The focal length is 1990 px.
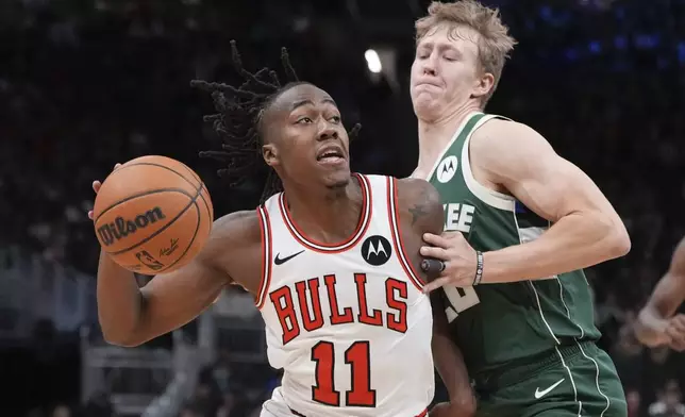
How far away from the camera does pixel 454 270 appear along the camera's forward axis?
641cm

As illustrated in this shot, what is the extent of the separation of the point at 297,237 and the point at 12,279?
55.7ft

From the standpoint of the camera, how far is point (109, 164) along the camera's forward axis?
2637 cm

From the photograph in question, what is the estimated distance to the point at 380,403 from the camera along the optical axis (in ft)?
21.1

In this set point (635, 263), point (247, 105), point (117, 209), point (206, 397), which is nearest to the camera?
point (117, 209)

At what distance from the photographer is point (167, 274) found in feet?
22.5

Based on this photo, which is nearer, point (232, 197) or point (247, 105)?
point (247, 105)

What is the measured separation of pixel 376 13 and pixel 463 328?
1931 cm

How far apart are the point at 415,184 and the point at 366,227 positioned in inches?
13.7

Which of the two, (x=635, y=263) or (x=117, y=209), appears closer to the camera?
(x=117, y=209)

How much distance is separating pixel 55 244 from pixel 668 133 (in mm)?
8884

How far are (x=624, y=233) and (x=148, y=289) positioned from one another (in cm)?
164

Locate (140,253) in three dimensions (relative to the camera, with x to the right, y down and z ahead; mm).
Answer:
(-608, 136, 6012)

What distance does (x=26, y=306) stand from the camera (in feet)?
75.8

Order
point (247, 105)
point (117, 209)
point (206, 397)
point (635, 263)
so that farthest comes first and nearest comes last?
point (635, 263) > point (206, 397) > point (247, 105) > point (117, 209)

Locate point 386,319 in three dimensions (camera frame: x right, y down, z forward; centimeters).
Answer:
(14, 36, 641)

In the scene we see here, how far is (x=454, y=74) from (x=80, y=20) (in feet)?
65.2

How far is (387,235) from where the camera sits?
6.55 meters

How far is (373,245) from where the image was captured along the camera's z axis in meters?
6.52

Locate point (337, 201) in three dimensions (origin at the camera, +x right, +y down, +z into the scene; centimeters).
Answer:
(-2, -2, 669)

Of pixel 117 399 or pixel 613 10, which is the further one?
pixel 613 10

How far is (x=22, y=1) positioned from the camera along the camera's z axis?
26.6 meters

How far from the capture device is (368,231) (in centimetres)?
655
